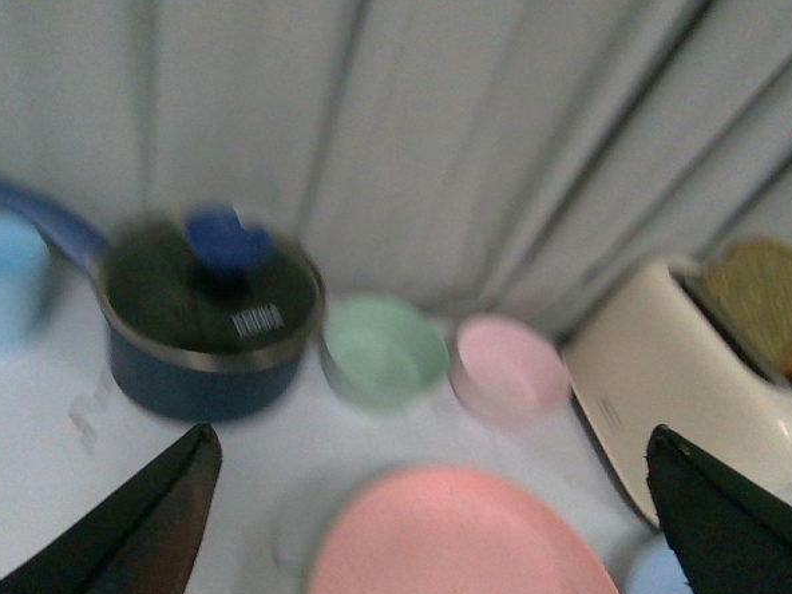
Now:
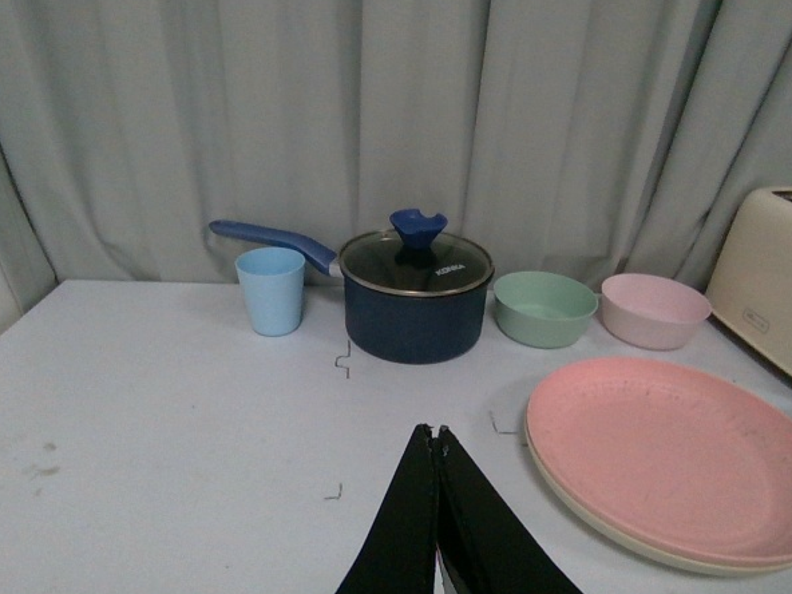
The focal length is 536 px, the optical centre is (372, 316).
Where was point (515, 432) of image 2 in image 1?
[299, 568]
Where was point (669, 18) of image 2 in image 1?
[634, 27]
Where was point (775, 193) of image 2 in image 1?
[670, 271]
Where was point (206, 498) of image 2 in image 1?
out of view
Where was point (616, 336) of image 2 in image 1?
[461, 401]
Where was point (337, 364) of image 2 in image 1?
[77, 421]
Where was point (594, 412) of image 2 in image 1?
[407, 541]
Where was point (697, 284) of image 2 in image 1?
[562, 336]
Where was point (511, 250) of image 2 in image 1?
[362, 262]
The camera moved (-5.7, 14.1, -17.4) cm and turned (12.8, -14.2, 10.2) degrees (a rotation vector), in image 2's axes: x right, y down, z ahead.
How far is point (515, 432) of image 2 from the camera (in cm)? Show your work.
Match in image 1: (299, 568)
Lens distortion: small
Corrected for the turn = (299, 568) rotated by (-12.8, 14.2, -10.2) degrees = (497, 735)
Parallax in y = 735 - 432 = 303 px
Pixels from centre = 735 - 316 = 419 px
Depth = (focal length × move down - pixels from centre × move ahead) / parallax = (536 × 14.1 - 419 × (-17.4)) / 303 = (7557.6 - (-7290.6)) / 303 = 14848.2 / 303 = 49.0 cm
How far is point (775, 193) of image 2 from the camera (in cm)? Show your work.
Match in image 1: (670, 271)
Lens distortion: small
Corrected for the turn = (670, 271) rotated by (-12.8, 14.2, -10.2) degrees = (869, 318)
Parallax in y = 318 - 193 = 125 px
Pixels from centre = 318 - 316 = 2 px
Depth = (focal length × move down - pixels from centre × move ahead) / parallax = (536 × 14.1 - 2 × (-17.4)) / 125 = (7557.6 - (-34.8)) / 125 = 7592.4 / 125 = 60.7 cm
